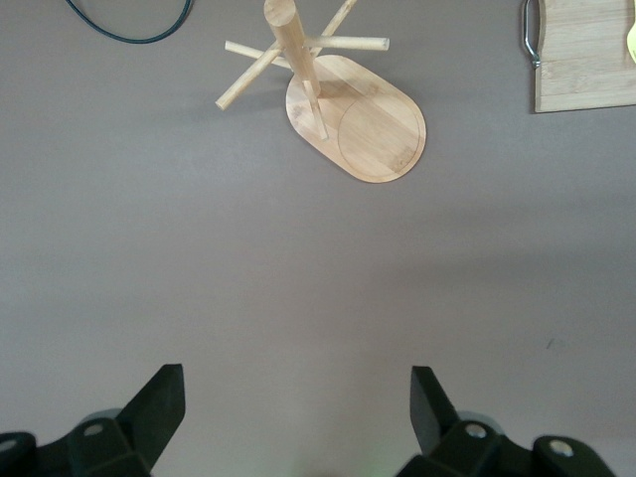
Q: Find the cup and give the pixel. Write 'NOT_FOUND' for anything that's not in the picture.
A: NOT_FOUND
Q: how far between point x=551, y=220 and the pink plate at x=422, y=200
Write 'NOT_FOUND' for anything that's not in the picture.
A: NOT_FOUND
Q: Quick one: depth of the wooden rack at x=358, y=125? Write 'NOT_FOUND' for anything that's not in the picture.
A: 56.5cm.
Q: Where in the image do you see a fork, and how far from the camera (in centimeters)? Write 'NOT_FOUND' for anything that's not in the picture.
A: NOT_FOUND
Q: From point x=232, y=173, how far is point x=222, y=89?
A: 12.5cm.
